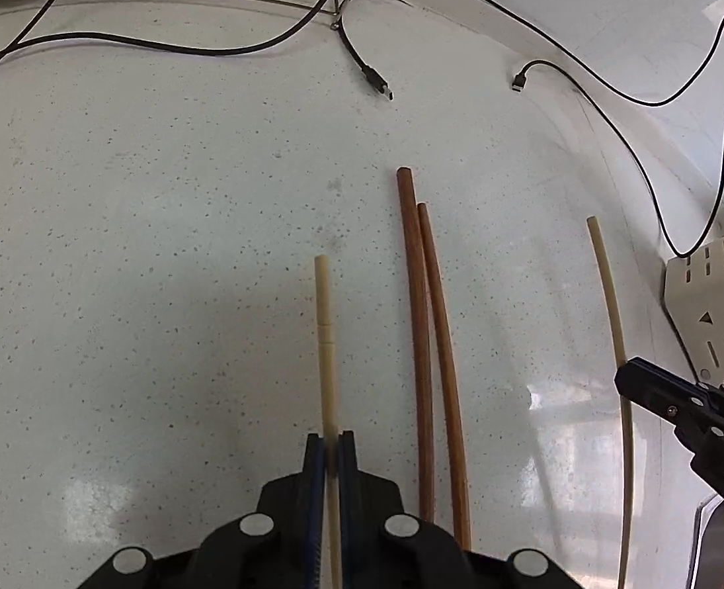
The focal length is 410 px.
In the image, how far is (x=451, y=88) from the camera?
27.5cm

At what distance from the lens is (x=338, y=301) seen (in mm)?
178

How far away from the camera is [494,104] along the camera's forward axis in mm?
292

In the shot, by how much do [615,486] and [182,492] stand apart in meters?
0.269

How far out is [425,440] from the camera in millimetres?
170

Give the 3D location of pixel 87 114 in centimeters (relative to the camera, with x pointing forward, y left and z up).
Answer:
(15.8, 13.5, 9.8)

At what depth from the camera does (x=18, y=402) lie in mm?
110

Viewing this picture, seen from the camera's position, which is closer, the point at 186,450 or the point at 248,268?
the point at 186,450

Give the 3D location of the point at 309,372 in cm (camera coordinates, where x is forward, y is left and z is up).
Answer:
(16.2, 2.1, -3.2)

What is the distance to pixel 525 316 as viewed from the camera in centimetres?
22.4

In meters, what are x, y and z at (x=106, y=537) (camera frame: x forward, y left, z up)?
(0.108, 0.094, -0.086)

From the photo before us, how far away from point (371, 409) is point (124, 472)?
0.104 metres

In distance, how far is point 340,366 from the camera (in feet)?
0.552

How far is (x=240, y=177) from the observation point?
17.9 centimetres

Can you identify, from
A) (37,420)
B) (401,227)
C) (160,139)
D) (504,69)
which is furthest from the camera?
(504,69)

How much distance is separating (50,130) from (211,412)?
6.45 inches

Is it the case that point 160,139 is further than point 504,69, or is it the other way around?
point 504,69

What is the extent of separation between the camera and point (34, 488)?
0.333 feet

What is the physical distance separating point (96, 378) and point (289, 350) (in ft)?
0.258

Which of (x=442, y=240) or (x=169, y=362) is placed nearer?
(x=169, y=362)

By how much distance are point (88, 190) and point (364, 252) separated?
0.132 m

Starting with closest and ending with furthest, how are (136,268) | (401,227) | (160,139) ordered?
(136,268)
(160,139)
(401,227)

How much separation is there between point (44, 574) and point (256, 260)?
16.0 centimetres
